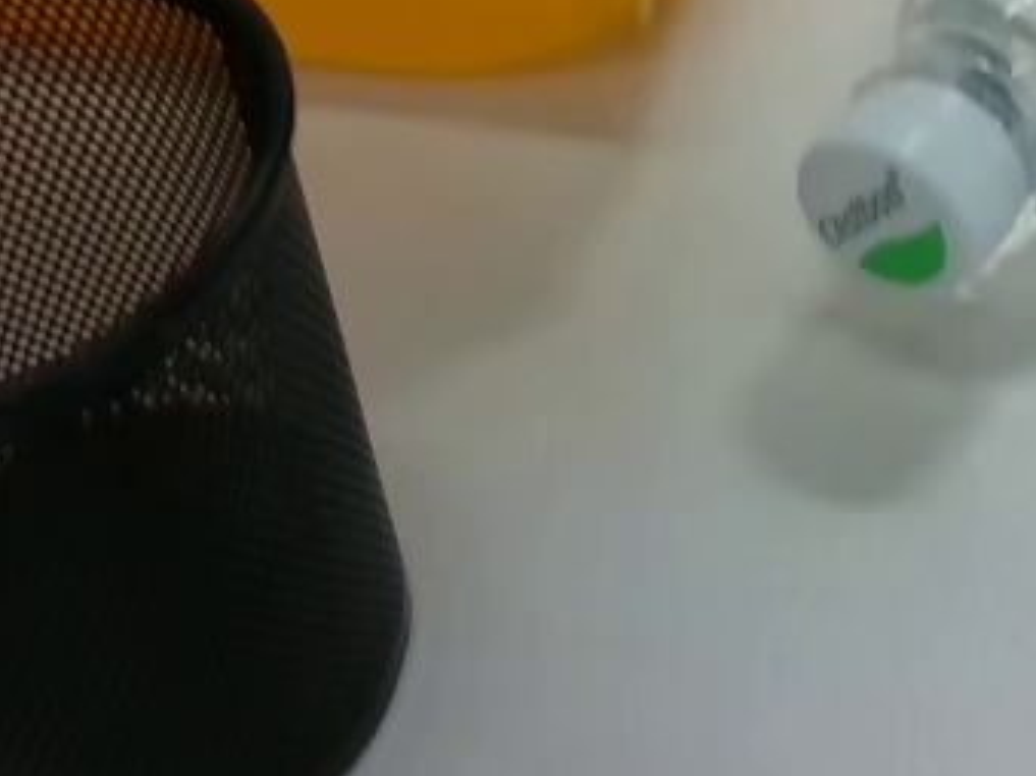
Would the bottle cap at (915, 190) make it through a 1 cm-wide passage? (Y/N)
N.
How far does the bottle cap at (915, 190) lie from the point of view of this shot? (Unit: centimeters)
27.2 cm.
